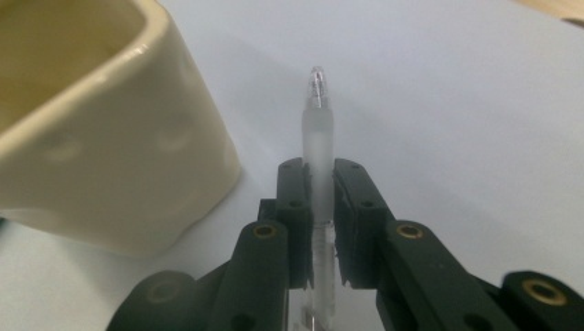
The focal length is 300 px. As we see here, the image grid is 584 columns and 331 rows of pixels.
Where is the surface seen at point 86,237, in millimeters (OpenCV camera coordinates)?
(-81, 29, 117)

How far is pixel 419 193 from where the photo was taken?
170 millimetres

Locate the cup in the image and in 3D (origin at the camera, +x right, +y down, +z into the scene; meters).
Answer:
(103, 138), at (-0.057, -0.008, 0.090)

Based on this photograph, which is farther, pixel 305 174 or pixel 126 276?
pixel 126 276

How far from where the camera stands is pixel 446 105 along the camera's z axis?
0.644ft

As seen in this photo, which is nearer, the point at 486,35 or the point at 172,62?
the point at 172,62

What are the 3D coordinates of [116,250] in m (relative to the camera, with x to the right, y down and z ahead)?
(-0.081, 0.039, 0.138)

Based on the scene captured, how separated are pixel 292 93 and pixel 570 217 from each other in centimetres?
17.5

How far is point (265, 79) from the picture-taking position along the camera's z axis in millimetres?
218

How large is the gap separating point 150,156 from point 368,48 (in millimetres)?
179

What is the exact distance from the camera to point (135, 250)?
0.472 ft

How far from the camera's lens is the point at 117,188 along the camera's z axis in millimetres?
106

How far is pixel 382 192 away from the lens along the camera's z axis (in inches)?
6.79

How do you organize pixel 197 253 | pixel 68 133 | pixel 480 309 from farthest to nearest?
pixel 197 253 > pixel 68 133 > pixel 480 309

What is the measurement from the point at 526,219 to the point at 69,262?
0.253 metres

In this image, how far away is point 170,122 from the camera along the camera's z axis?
10.5 cm

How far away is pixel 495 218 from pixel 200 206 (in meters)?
0.158

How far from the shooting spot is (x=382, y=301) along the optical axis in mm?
67
